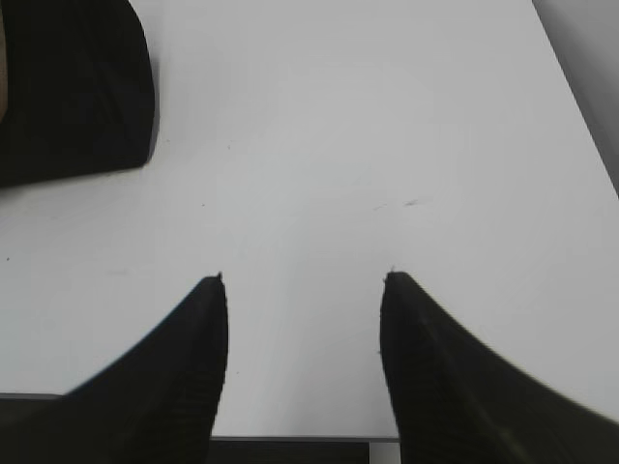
You're trying to reach the bag at (80, 113). Move left or right?
A) left
B) right
A
Tell me the along-axis distance from the gripper's tips to the bag at (80, 113).
A) 27.4 centimeters
B) 46.8 centimeters
A
